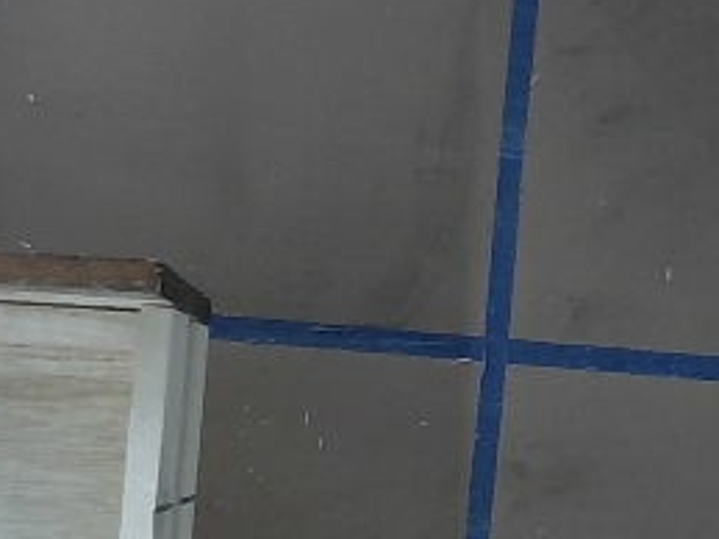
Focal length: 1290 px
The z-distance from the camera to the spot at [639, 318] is 0.512 meters.
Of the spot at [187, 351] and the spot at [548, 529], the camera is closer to the spot at [187, 351].
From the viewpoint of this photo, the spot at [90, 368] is 0.394 meters away.
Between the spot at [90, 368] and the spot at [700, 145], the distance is 0.260 meters.
